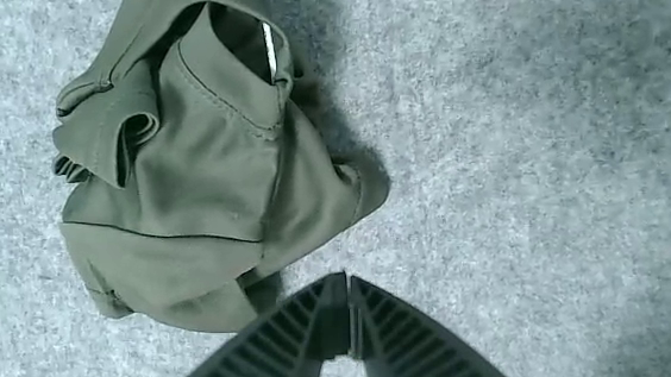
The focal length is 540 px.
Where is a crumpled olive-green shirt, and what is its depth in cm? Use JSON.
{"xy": [196, 154], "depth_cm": 22.2}
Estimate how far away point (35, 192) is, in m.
0.30
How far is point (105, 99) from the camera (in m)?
0.21
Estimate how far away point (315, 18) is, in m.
0.25
